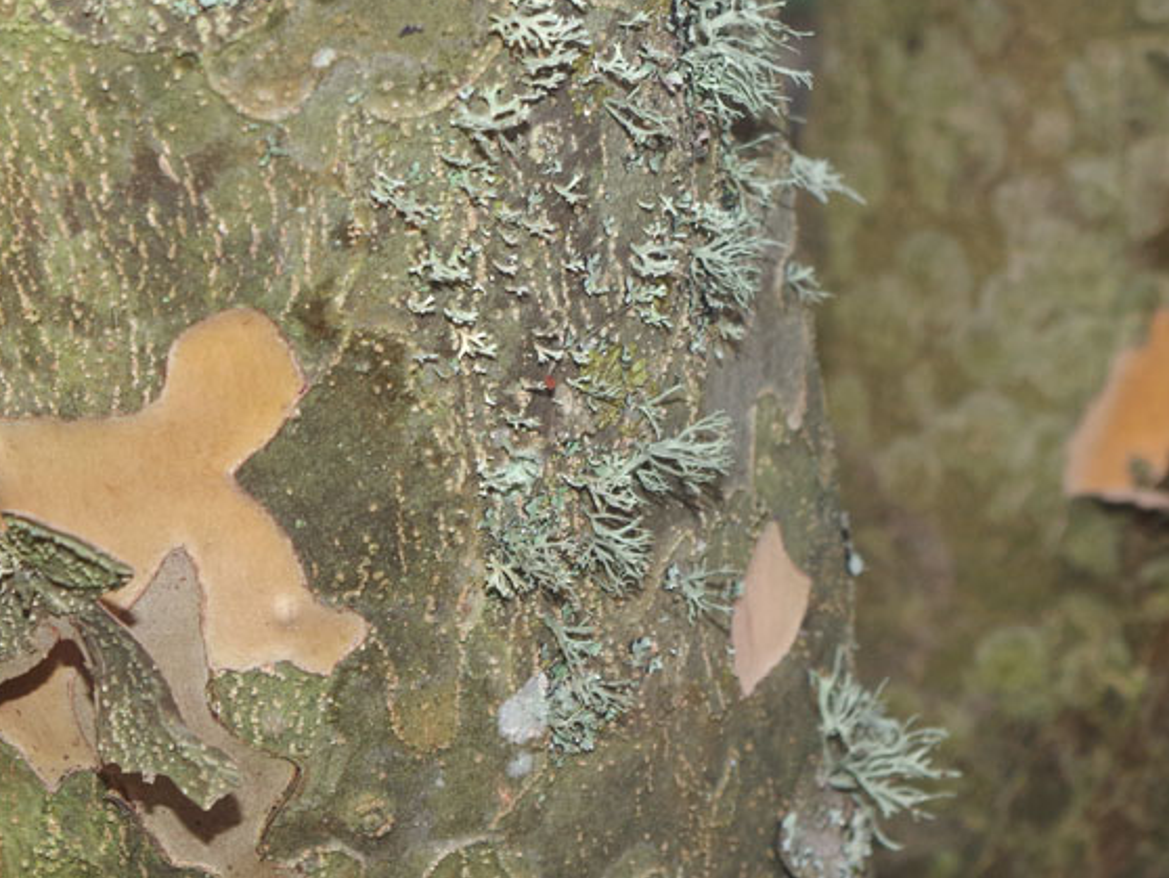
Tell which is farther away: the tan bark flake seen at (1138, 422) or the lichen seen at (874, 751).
tan bark flake
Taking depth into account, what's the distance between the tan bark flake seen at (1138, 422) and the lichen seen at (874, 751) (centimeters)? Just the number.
16.7
